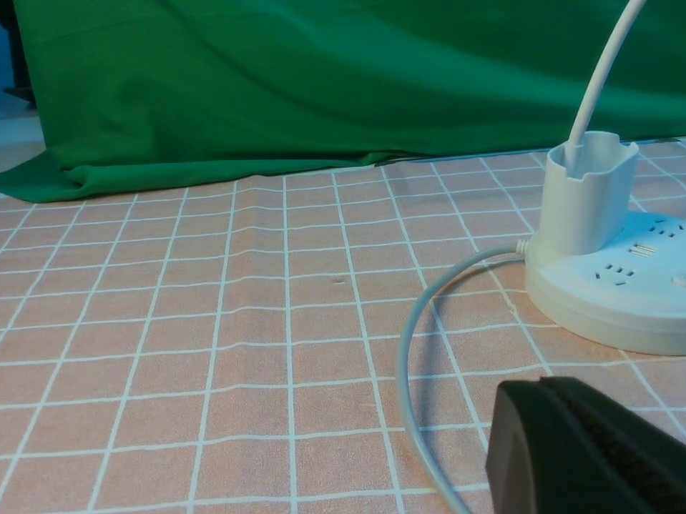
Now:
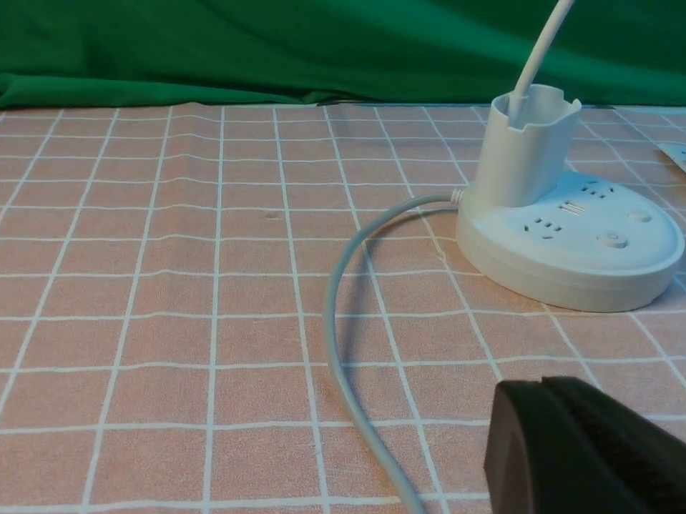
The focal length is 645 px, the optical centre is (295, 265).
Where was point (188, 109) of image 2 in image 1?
[251, 182]
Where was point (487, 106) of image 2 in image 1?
[544, 153]
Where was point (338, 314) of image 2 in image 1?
[411, 376]
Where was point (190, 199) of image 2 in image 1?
[259, 270]
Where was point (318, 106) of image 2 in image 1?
[376, 166]
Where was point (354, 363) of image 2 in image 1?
[432, 426]
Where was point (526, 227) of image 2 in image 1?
[596, 274]
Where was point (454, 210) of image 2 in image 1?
[521, 261]
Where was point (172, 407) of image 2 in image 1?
[257, 480]
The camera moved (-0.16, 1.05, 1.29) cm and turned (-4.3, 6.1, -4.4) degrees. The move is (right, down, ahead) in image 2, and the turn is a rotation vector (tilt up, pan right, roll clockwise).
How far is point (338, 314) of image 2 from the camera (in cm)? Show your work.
In image 1: (411, 376)
Lens distortion: small
Corrected for the turn = (411, 376) rotated by (4.3, -6.1, 4.4) degrees = (334, 331)
Disparity in y = 331 - 314 = 17 px
Pixels from centre = 331 - 265 = 66 px
Depth = (focal length * move down - pixels from centre * move ahead) / disparity = (645 * 1.05 - 66 * 1.29) / 17 = (677.25 - 85.14) / 17 = 592.11 / 17 = 34.8 cm
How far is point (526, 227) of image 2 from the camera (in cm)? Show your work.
In image 1: (596, 274)
Lens distortion: small
Corrected for the turn = (596, 274) rotated by (4.3, -6.1, 4.4) degrees = (517, 246)
Disparity in y = 246 - 227 = 19 px
Pixels from centre = 246 - 265 = -19 px
Depth = (focal length * move down - pixels from centre * move ahead) / disparity = (645 * 1.05 - (-19) * 1.29) / 19 = (677.25 - (-24.51)) / 19 = 701.76 / 19 = 36.9 cm
